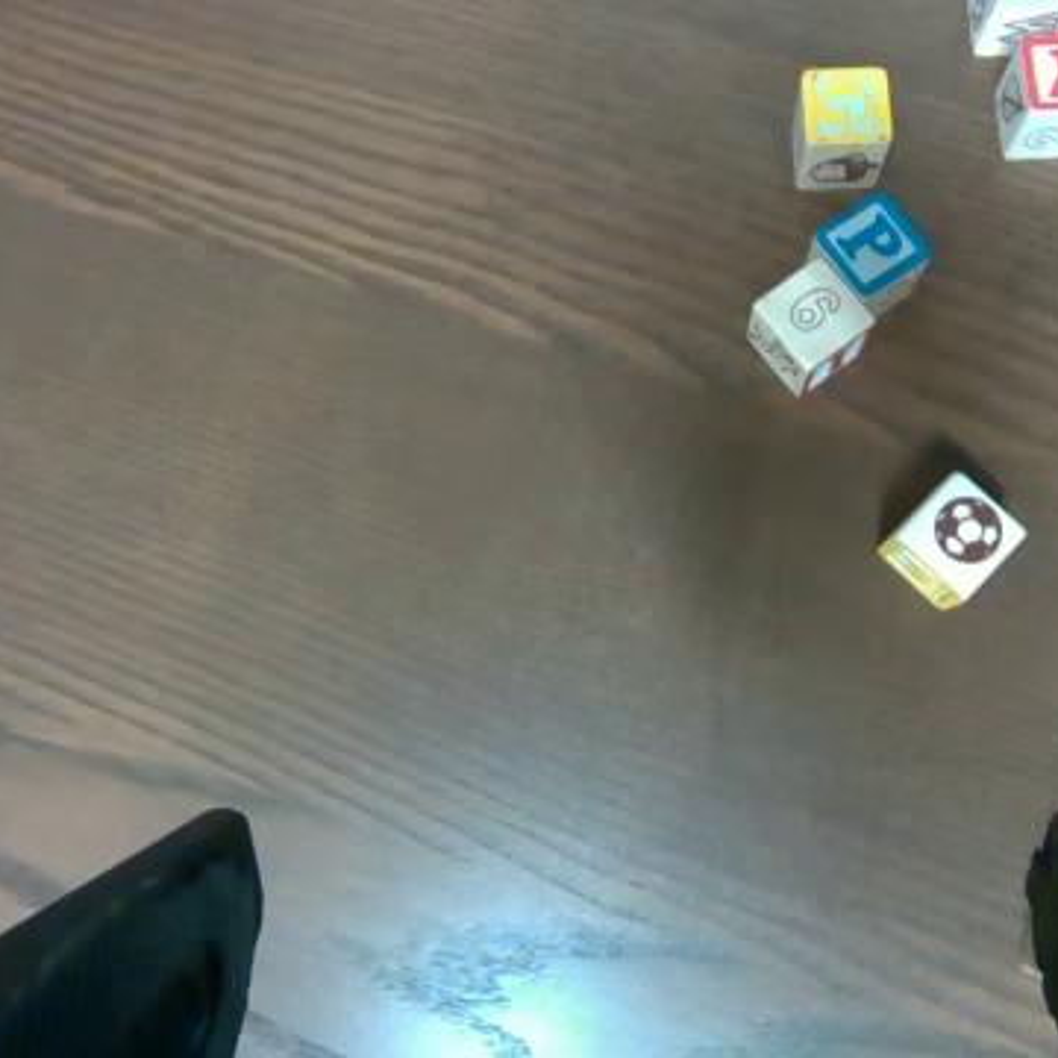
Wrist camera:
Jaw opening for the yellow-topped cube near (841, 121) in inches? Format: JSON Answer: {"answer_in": 1.3}
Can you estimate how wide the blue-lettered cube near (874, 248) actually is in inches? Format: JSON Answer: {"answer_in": 1.4}
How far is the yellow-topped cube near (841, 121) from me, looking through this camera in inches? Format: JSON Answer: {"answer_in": 13.2}
